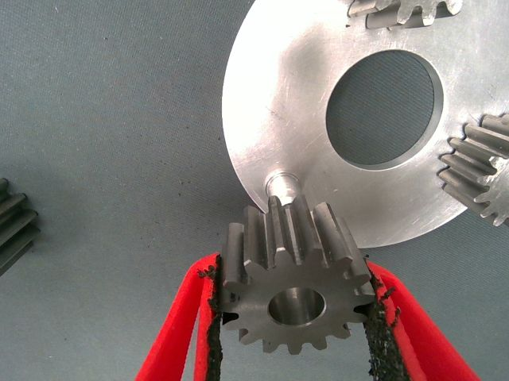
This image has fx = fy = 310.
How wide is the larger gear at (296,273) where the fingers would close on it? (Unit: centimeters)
I'd say 4 centimeters.
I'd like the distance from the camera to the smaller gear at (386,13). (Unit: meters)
Approximately 0.10 meters.
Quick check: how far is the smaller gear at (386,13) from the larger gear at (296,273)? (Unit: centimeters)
About 9 centimeters, straight-line.
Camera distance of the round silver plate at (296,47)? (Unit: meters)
0.12 meters, roughly.
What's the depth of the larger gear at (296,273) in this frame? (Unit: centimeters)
Close to 8 centimeters.
